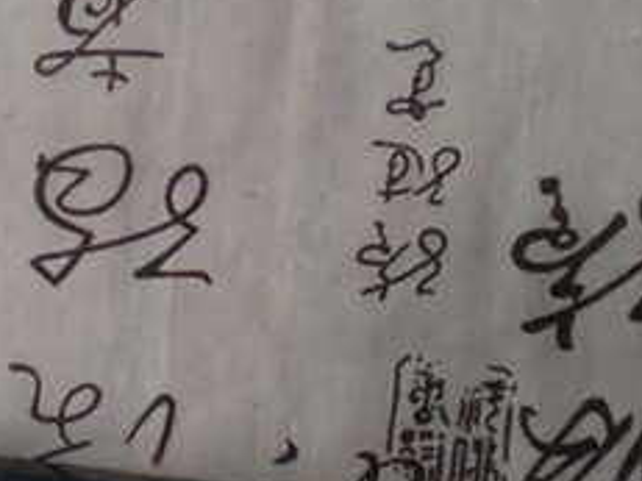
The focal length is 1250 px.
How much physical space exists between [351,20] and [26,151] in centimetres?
7.8

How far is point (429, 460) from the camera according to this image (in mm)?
285

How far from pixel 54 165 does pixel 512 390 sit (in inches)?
4.53

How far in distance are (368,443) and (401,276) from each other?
0.039 m

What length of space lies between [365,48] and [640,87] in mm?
61

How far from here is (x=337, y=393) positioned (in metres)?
0.284

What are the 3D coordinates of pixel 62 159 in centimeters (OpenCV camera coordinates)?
(-5.8, -1.8, 28.0)

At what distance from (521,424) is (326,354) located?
47 mm

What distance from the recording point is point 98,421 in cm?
28.2

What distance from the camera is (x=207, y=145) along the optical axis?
0.281m

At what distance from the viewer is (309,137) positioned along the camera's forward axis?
0.281 m

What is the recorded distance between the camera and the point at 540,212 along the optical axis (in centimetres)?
28.3

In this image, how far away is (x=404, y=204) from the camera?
0.282 m

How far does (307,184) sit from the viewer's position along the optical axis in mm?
282

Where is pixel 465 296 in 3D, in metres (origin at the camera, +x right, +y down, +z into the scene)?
(0.032, 0.013, 0.284)

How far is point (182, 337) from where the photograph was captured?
282 mm

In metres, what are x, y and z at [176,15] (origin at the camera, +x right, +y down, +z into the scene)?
(-0.032, -0.050, 0.279)
